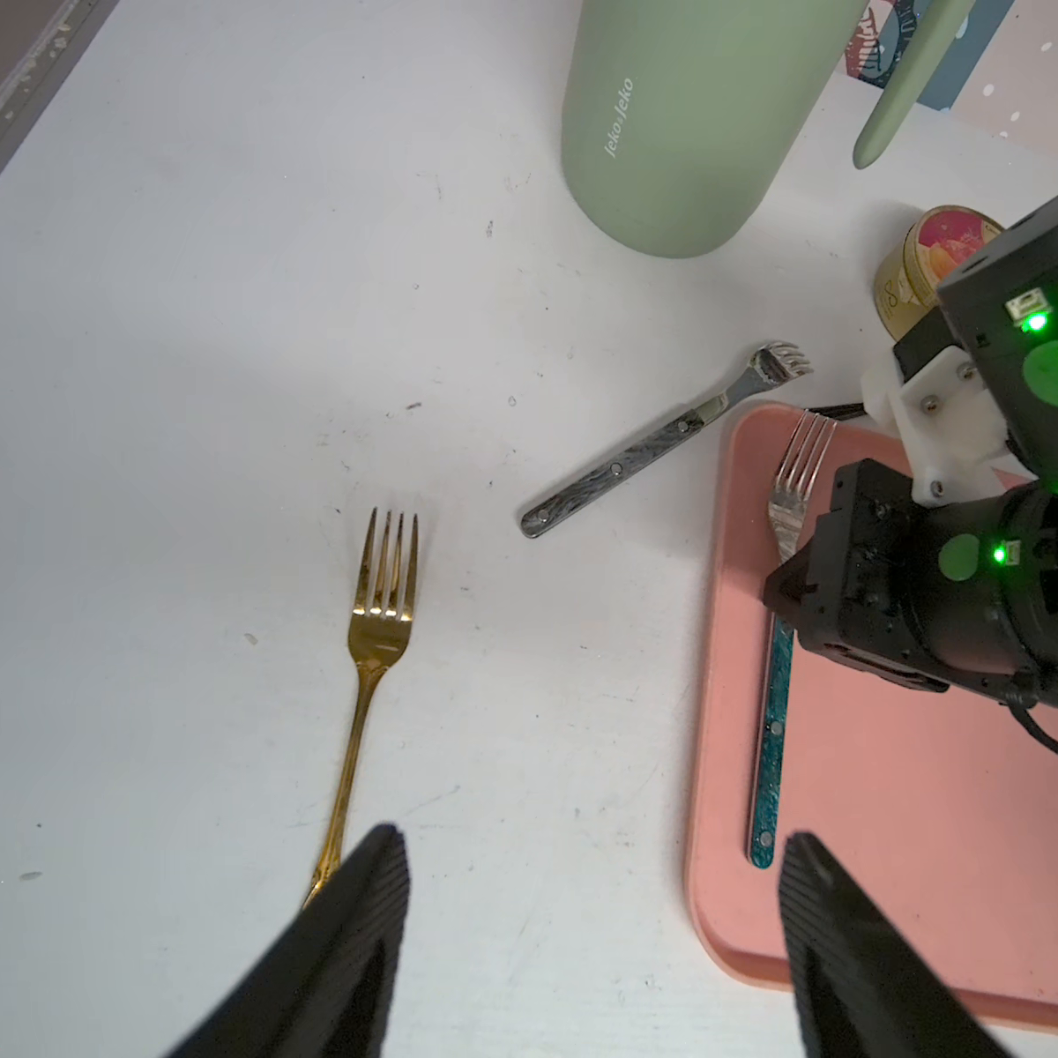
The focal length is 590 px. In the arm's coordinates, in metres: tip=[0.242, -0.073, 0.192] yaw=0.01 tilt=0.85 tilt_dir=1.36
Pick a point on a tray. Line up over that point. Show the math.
Tray: pixel (999, 826)
Going straight down, the gripper lands at: (499, 790)
Offset right in the image ~ 0.255 m
Offset up in the image ~ -0.021 m
Image right, in the arm's axes = (cos(yaw), sin(yaw)) = (cos(0.01), sin(0.01)) = (1.000, 0.010)
Image up, in the arm's axes = (-sin(yaw), cos(yaw)) = (-0.010, 1.000)
Move = offset right * image right + offset up * image up = 0.255 * (1.000, 0.010) + (-0.021) * (-0.010, 1.000) = (0.255, -0.018) m
Target = tip + move = (0.242, -0.073) + (0.255, -0.018) = (0.497, -0.091) m
Distance to move = sqrt(0.255**2 + (-0.018)**2) = 0.256 m
Already lined up (within 0.02 m)? 0.256 >= 0.02, so no
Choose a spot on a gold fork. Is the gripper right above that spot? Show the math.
Gold fork: pixel (377, 632)
Going straight down, the gripper lands at: (499, 790)
Offset right in the image ~ -0.057 m
Offset up in the image ~ 0.063 m
Image right, in the arm's axes = (cos(yaw), sin(yaw)) = (cos(0.01), sin(0.01)) = (1.000, 0.010)
Image up, in the arm's axes = (-sin(yaw), cos(yaw)) = (-0.010, 1.000)
Move = offset right * image right + offset up * image up = -0.057 * (1.000, 0.010) + 0.063 * (-0.010, 1.000) = (-0.058, 0.062) m
Target = tip + move = (0.242, -0.073) + (-0.058, 0.062) = (0.184, -0.011) m
Distance to move = sqrt((-0.058)**2 + 0.062**2) = 0.085 m
Lined up (within 0.02 m)? 0.085 >= 0.02, so no
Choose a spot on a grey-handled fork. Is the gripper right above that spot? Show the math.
Grey-handled fork: pixel (624, 473)
Going straight down, the gripper lands at: (499, 790)
Offset right in the image ~ 0.056 m
Offset up in the image ~ 0.142 m
Image right, in the arm's axes = (cos(yaw), sin(yaw)) = (cos(0.01), sin(0.01)) = (1.000, 0.010)
Image up, in the arm's axes = (-sin(yaw), cos(yaw)) = (-0.010, 1.000)
Move = offset right * image right + offset up * image up = 0.056 * (1.000, 0.010) + 0.142 * (-0.010, 1.000) = (0.055, 0.143) m
Target = tip + move = (0.242, -0.073) + (0.055, 0.143) = (0.297, 0.070) m
Distance to move = sqrt(0.055**2 + 0.143**2) = 0.153 m
Lined up (within 0.02 m)? 0.153 >= 0.02, so no
